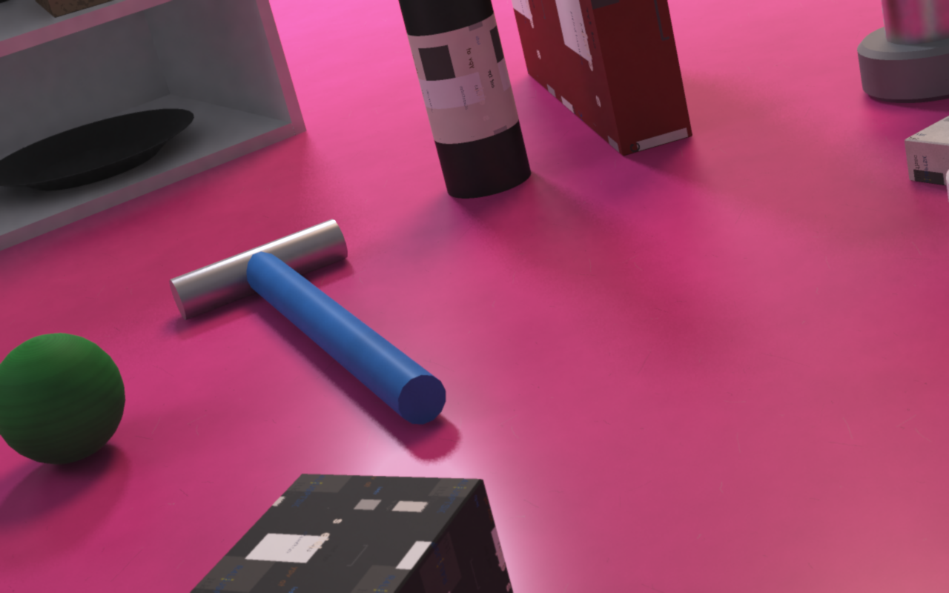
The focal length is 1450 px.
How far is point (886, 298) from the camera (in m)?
0.70
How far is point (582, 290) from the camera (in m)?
0.80
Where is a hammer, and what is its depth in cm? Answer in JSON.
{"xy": [315, 314], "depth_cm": 79.3}
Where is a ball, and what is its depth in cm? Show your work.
Pixel: (59, 398)
Opposite edges: (62, 333), (62, 463)
Size in the image = 463 - 333 = 130 px
Physical size ~ 6.5 cm
Depth = focal length * physical size / size in the image = 1450 * 6.5 / 130 = 72.5 cm
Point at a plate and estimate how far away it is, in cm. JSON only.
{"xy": [93, 150], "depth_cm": 132.3}
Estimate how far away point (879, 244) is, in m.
0.76
